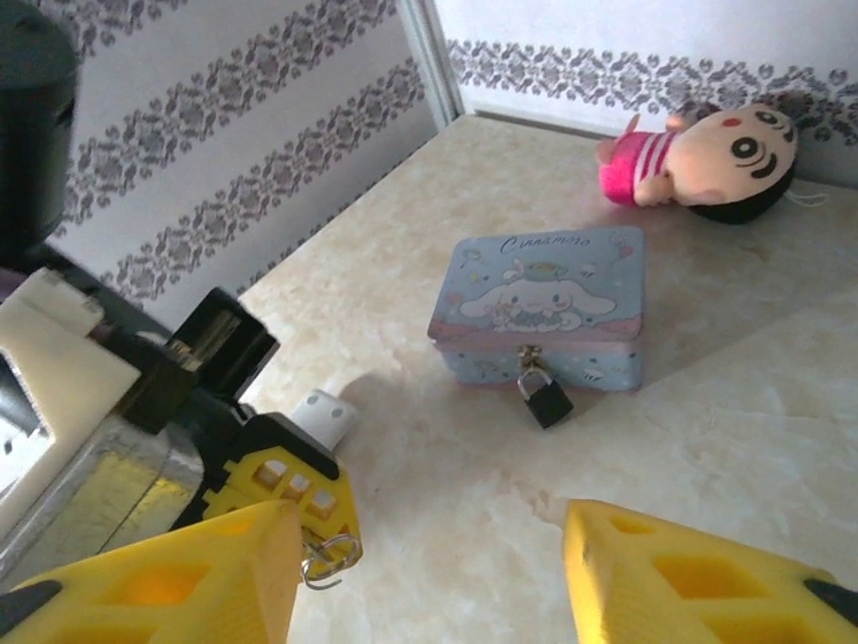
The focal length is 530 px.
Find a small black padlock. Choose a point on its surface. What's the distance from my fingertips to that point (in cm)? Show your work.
Where the fingertips would meet: at (437, 521), depth ≈ 9.4 cm
Small black padlock: at (550, 403), depth ≈ 43.4 cm
Ahead = object depth − fingertip depth = 43.4 − 9.4 = 34.0 cm
Right of the fingertips ≈ 9.7 cm
Down from the fingertips ≈ 3.2 cm
Straight-line distance = √(ahead² + right² + down²) = √(34.0² + 9.7² + 3.2²) = 35.5 cm
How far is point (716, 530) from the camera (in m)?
0.353
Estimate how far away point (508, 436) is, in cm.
44.9
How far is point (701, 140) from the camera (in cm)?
48.8
